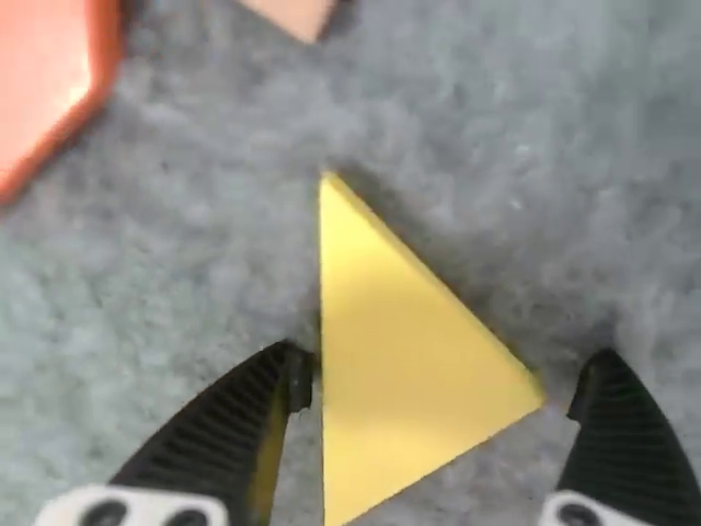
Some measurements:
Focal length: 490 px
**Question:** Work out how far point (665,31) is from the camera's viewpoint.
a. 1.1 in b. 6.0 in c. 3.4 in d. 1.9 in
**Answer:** c.

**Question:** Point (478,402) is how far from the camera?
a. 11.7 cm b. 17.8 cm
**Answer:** a.

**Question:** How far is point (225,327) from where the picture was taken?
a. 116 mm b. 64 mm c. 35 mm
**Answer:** a.

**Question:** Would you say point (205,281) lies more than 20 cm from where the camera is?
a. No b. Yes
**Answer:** a.

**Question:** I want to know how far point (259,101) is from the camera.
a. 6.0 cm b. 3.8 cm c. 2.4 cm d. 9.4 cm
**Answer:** d.

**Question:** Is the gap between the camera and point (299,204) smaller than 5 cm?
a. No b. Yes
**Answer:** a.

